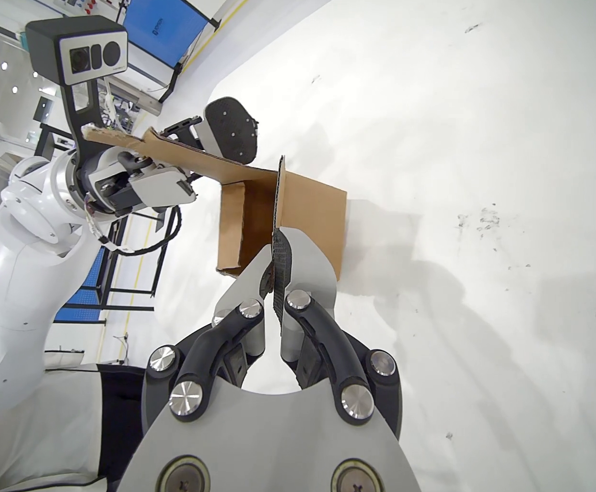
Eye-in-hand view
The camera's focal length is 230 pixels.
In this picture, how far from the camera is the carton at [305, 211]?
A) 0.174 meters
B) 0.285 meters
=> A) 0.174 meters
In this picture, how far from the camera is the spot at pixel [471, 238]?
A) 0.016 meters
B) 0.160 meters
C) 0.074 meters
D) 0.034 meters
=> B) 0.160 meters
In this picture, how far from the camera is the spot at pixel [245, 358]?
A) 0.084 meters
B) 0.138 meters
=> A) 0.084 meters
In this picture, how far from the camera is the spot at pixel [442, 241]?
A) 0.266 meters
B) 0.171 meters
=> B) 0.171 meters
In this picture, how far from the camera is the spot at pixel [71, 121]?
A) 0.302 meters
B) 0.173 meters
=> B) 0.173 meters
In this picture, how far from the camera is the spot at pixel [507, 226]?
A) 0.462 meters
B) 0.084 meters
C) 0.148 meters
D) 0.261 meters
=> C) 0.148 meters
